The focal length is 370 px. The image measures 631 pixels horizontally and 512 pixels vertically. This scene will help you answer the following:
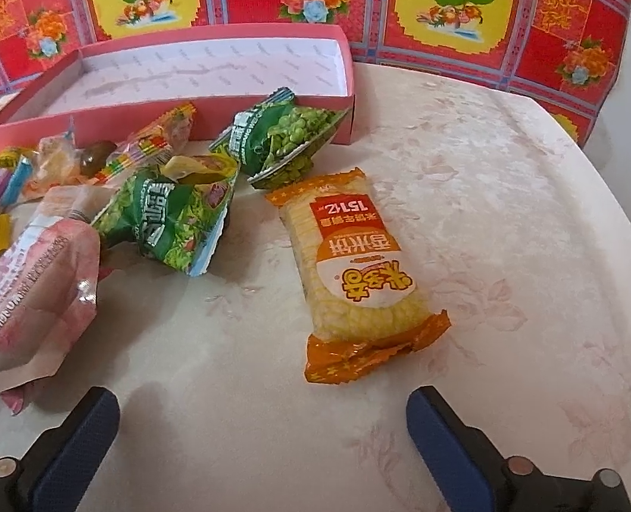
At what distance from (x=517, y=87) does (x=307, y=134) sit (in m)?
0.306

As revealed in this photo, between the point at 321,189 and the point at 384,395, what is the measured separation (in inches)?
3.40

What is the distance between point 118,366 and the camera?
0.114 metres

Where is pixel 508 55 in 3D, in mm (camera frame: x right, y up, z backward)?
(205, 207, -296)

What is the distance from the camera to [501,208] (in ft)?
0.598

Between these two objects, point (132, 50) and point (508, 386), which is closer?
point (508, 386)

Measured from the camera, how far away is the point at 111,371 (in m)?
0.112

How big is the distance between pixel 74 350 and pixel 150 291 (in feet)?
0.132

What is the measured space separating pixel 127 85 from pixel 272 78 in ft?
0.433

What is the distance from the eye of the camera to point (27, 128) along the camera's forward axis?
0.188 m

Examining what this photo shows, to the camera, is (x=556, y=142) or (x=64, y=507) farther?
(x=556, y=142)

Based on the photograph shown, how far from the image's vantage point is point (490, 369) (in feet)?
0.405

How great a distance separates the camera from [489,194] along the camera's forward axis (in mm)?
189

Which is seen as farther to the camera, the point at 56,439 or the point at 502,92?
the point at 502,92

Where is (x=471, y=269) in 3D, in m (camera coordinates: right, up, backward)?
(0.070, -0.005, -0.154)

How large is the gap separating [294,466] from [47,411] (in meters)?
0.092

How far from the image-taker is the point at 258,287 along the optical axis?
14.1 centimetres

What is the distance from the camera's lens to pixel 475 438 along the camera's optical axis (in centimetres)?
7.7

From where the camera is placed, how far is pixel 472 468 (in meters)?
0.067

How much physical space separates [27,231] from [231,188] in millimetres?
88

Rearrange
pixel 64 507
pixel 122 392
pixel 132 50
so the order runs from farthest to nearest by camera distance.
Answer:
pixel 132 50, pixel 122 392, pixel 64 507

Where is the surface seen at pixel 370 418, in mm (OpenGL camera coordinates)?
(19, -53, -110)

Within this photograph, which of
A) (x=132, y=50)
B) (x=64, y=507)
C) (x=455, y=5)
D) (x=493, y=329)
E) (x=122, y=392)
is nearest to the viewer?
(x=64, y=507)
